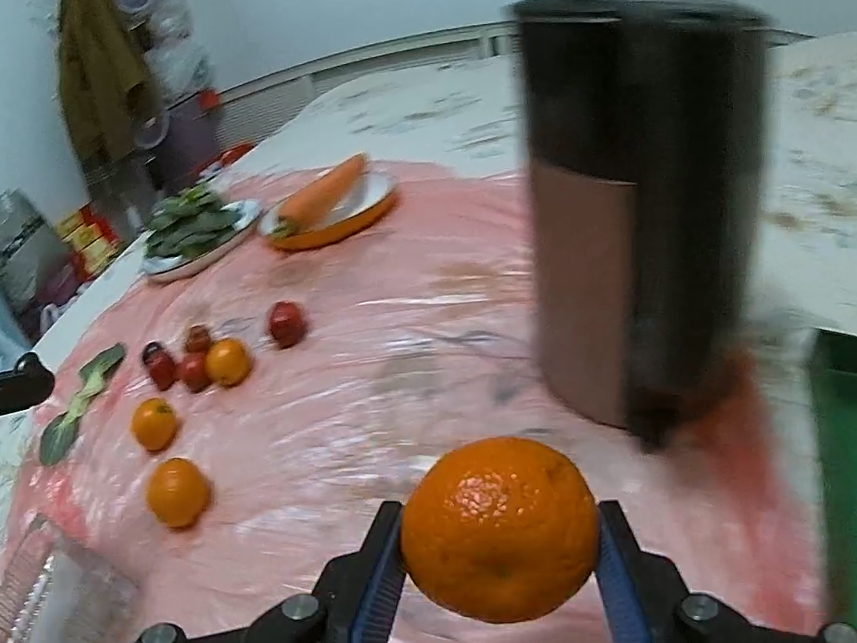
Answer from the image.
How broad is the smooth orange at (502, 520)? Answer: Around 4.3 cm, I'd say.
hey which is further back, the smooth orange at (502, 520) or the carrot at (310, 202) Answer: The farther one is the carrot.
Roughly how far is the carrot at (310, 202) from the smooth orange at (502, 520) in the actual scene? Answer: Around 50.7 cm, point to point.
